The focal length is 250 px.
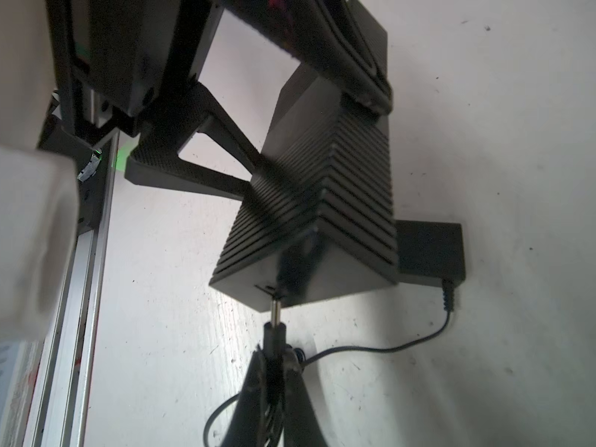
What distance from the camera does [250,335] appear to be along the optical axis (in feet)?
0.621

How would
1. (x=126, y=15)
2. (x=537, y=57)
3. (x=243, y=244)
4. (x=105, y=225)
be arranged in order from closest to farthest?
(x=126, y=15) → (x=243, y=244) → (x=537, y=57) → (x=105, y=225)

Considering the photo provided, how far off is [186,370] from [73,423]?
0.346 feet

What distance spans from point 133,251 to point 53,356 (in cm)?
11.1

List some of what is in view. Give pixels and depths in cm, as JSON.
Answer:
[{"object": "black adapter", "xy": [428, 251], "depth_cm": 16.5}, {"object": "plug", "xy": [275, 333], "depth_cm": 8.8}]

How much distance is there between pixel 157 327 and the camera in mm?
208

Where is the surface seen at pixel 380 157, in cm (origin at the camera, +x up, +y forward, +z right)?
(2.0, 8.6, 2.7)

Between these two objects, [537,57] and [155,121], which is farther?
[537,57]

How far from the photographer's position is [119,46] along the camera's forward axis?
0.067 meters

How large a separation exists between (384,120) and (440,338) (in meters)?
0.135

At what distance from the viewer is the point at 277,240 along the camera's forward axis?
0.228ft

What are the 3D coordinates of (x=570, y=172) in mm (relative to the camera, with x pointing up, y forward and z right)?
(33, 192, 186)

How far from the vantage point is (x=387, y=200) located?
0.078 metres

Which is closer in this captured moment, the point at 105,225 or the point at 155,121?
the point at 155,121

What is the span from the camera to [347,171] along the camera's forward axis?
0.071 meters

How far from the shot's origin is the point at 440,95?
0.243m

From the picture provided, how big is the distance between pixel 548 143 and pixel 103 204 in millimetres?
429

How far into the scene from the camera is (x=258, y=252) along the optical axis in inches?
2.98
